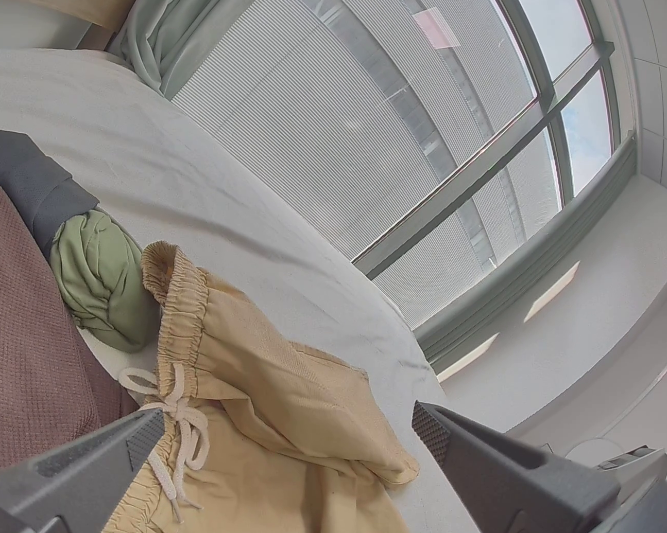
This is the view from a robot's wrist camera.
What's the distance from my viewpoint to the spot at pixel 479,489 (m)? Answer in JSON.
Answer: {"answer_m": 0.06}
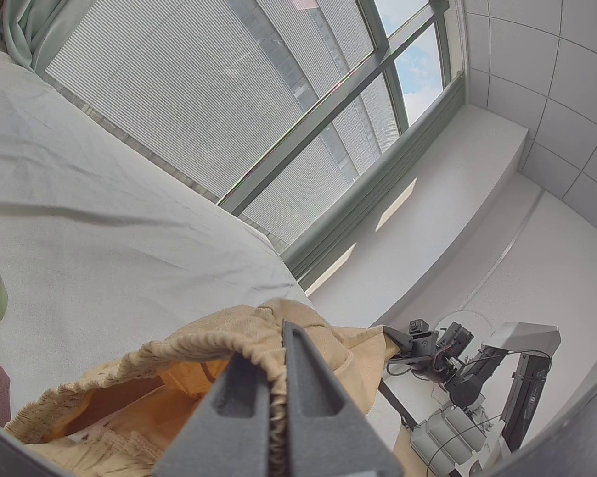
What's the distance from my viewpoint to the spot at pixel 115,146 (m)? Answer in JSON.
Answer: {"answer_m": 0.74}
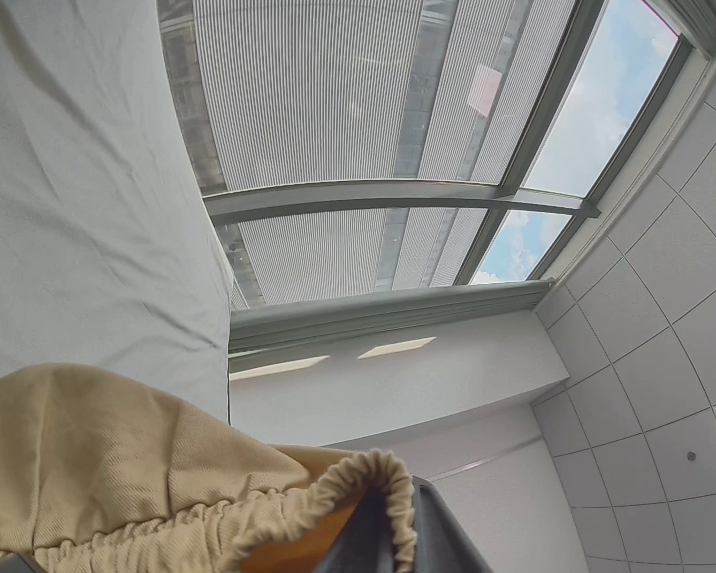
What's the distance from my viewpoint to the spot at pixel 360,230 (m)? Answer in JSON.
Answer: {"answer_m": 1.55}
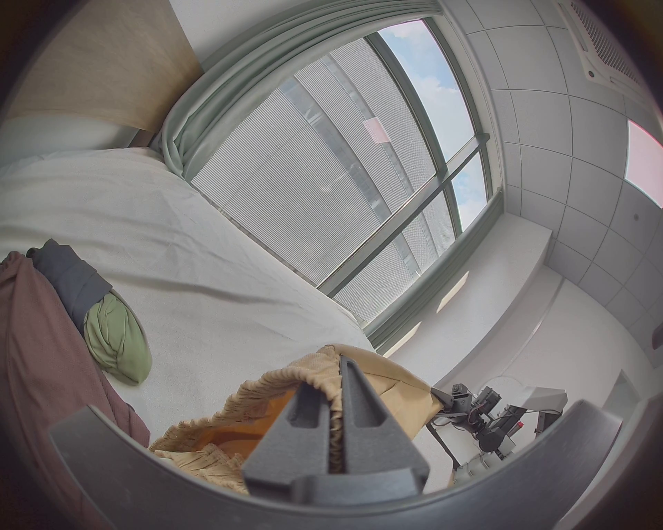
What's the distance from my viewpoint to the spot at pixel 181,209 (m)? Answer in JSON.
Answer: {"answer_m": 0.55}
